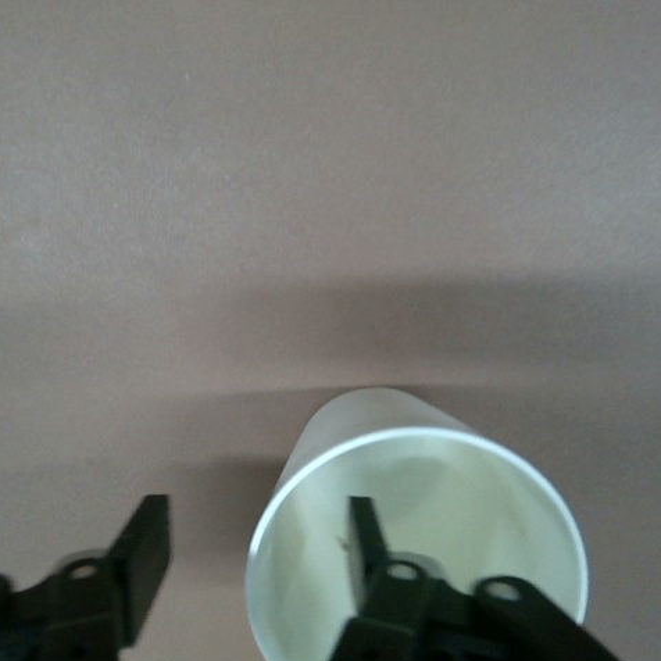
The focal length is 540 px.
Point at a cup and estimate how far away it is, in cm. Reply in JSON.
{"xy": [460, 500], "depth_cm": 19.1}
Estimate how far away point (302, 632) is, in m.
0.14
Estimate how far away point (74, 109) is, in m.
0.19
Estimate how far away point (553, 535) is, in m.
0.13
